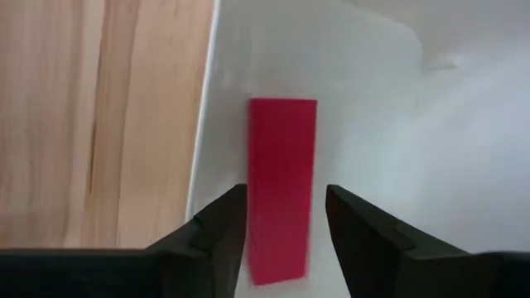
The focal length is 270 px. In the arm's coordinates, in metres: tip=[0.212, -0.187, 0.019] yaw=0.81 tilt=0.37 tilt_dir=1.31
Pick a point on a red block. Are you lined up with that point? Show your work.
Red block: at (281, 186)
Spot straight below the gripper: (281, 189)
Offset right in the image ≈ 0.001 m
Offset up in the image ≈ 0.001 m
Image right, in the arm's axes = (cos(yaw), sin(yaw)) = (cos(0.81), sin(0.81)) = (0.689, 0.724)
Image up, in the arm's axes = (-sin(yaw), cos(yaw)) = (-0.724, 0.689)
Move = offset right × image right + offset up × image up = 0.001 × (0.689, 0.724) + 0.001 × (-0.724, 0.689) = (0.000, 0.001) m
Target = tip + move = (0.212, -0.187) + (0.000, 0.001) = (0.212, -0.186) m
Distance to move = √(0.000² + 0.001²) = 0.001 m
Lined up (within 0.02 m)? 0.001 < 0.02, so yes
